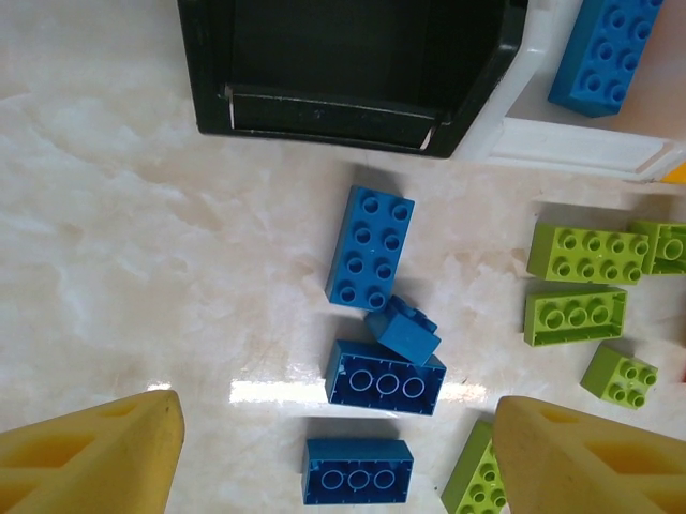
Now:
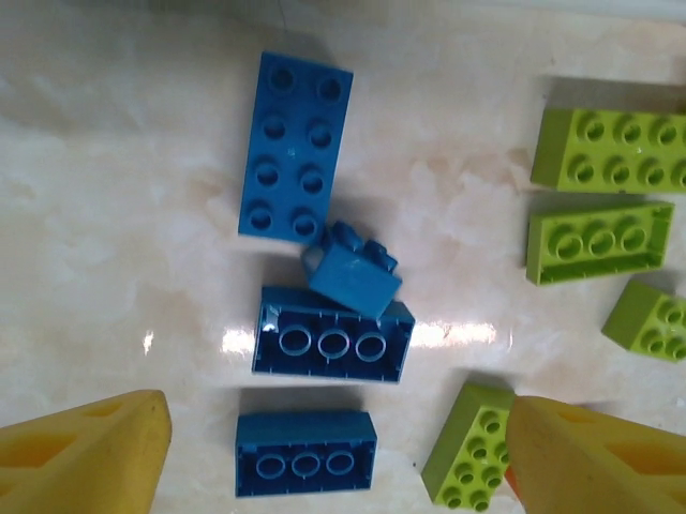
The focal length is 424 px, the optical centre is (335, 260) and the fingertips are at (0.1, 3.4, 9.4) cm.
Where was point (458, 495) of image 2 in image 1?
[472, 512]
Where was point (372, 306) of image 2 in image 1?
[419, 357]
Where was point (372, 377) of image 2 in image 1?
[413, 410]
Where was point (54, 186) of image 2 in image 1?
[201, 263]
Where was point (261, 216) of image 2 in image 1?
[348, 292]
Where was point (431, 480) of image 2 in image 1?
[449, 502]
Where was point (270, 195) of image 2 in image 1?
[355, 278]
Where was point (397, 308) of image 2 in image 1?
[432, 360]
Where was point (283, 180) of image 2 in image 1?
[365, 268]
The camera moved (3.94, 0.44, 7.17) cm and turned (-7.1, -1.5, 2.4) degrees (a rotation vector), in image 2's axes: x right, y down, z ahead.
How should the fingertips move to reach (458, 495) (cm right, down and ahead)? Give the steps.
Same point in image 1: (472, 512)
Lens distortion: small
Corrected for the turn = (472, 512) rotated by (7.1, 1.5, -2.4) degrees = (484, 442)
Disparity in y = 442 - 495 = -53 px
Pixels from centre = 442 - 260 = 182 px
Depth = (focal length × move down - pixels from centre × move ahead) / disparity = (424 × 0.44 - 182 × 7.17) / (-53) = (186.56 - 1304.94) / (-53) = -1118.38 / (-53) = 21.1 cm
Right of the camera = (x - centre x) × depth / focal length = (458 - 335) × 21.1 / 424 = 6.1 cm
Down from the camera = (y - centre y) × depth / focal length = (495 - 260) × 21.1 / 424 = 11.7 cm
From the fingertips = (right, down, depth) - fingertips = (6.1, 11.7, 21.1) - (0.1, 3.4, 9.4) = (6.0, 8.3, 11.7) cm
Would closing now pinch that exact spot? no
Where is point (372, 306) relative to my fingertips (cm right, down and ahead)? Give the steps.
Same point in image 1: (419, 357)
Lens distortion: small
Corrected for the turn = (419, 357) rotated by (7.1, 1.5, -2.4) degrees = (432, 300)
Disparity in x = 432 - 372 = 60 px
Pixels from centre = 432 - 335 = 97 px
Depth = (focal length × move right - pixels from centre × move ahead) / disparity = (424 × 3.94 - 97 × 7.17) / 60 = (1670.56 - 695.49) / 60 = 975.07 / 60 = 16.3 cm
Right of the camera = (x - centre x) × depth / focal length = (372 - 335) × 16.3 / 424 = 1.4 cm
Down from the camera = (y - centre y) × depth / focal length = (306 - 260) × 16.3 / 424 = 1.8 cm
From the fingertips = (right, down, depth) - fingertips = (1.4, 1.8, 16.3) - (0.1, 3.4, 9.4) = (1.3, -1.6, 6.9) cm
Would closing now pinch that exact spot? no
